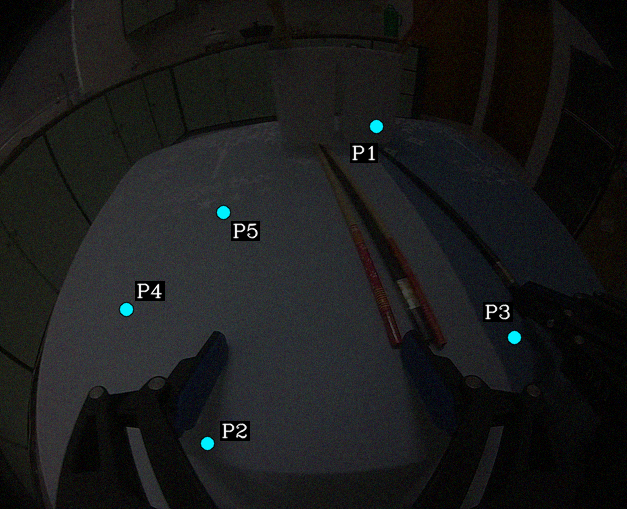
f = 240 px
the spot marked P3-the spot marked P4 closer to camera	the spot marked P3
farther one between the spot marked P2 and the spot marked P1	the spot marked P1
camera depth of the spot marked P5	18.6 centimeters
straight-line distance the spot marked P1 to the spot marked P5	20.1 centimeters
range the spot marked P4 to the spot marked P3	26.0 centimeters
